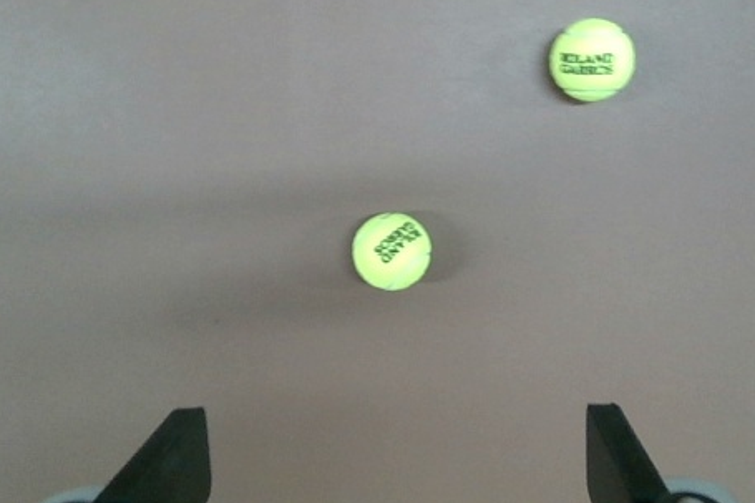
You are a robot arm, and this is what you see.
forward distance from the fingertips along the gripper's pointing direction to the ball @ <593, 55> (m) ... 0.368
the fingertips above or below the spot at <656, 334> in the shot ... below
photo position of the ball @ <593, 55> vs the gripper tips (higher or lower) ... higher
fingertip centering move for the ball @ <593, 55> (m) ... 0.138 right, then 0.121 up
